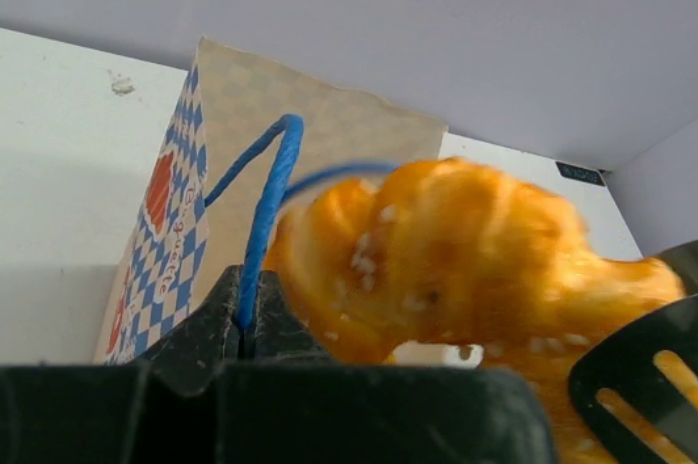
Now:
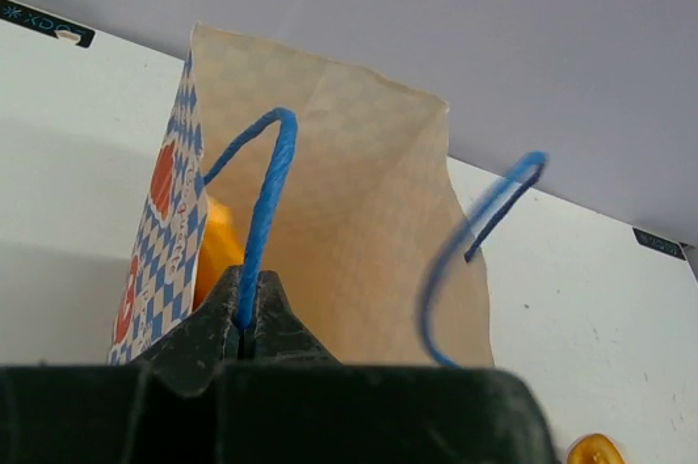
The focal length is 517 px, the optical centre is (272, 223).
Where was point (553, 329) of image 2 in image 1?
hidden
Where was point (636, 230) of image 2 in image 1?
[559, 163]
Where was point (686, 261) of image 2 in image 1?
[606, 187]
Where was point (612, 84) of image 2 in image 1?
[523, 27]
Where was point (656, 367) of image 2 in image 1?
hidden
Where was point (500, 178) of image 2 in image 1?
hidden
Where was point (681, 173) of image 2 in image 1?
[594, 105]
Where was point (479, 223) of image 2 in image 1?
hidden
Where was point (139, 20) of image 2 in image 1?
[30, 9]
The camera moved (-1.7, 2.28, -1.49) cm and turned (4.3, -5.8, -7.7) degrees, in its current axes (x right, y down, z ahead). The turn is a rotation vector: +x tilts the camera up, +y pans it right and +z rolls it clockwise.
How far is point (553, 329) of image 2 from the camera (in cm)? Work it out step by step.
In image 1: hidden, so can't triangulate
Estimated depth ≈ 64.5 cm
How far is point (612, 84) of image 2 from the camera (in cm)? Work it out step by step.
In image 1: (523, 27)
Lens distortion: small
Corrected for the turn = (523, 27) rotated by (-4.3, 5.8, 7.7) degrees = (607, 100)
Disparity in y = 100 − 84 = 16 px
Pixels from centre = 100 − 223 = -123 px
Depth = (focal length × move down − pixels from centre × move ahead) ÷ disparity = (517 × 2.28 − (-123) × (-1.49)) ÷ 16 = (1178.76 − 183.27) ÷ 16 = 995.49 ÷ 16 = 62.2 cm
